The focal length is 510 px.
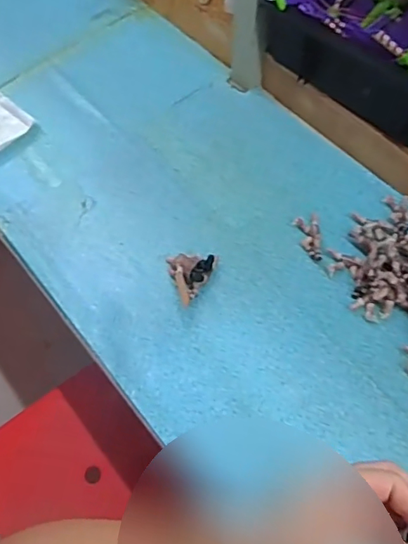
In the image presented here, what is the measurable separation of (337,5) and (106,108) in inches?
13.13

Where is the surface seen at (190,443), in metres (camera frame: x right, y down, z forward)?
(-0.014, 0.176, 0.516)

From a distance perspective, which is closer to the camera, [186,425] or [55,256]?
[186,425]

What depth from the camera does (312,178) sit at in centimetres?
65.6

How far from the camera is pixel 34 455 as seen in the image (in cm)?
75.5

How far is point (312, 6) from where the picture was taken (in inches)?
22.56

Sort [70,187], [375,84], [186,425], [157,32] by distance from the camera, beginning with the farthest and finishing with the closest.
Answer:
1. [157,32]
2. [70,187]
3. [375,84]
4. [186,425]

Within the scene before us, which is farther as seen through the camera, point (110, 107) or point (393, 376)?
point (110, 107)

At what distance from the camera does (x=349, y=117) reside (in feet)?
2.106

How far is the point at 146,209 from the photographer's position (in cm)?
64.2

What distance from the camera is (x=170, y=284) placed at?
1.945ft

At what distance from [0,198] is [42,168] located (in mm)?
68

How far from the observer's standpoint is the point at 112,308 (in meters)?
0.583

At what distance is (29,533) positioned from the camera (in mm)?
418

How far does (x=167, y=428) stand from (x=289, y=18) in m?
0.485

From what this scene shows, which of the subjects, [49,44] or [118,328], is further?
[49,44]

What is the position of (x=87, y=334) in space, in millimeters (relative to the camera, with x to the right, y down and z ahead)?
(-133, 71, 571)

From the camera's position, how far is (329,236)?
2.020ft

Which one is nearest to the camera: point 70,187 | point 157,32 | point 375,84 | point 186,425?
point 186,425

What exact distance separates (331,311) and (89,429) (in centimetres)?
41.6

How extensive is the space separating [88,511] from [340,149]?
61.6 centimetres

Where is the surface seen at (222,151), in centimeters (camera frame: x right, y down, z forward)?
(2.5, -16.3, 68.2)

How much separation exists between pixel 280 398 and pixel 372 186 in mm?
301
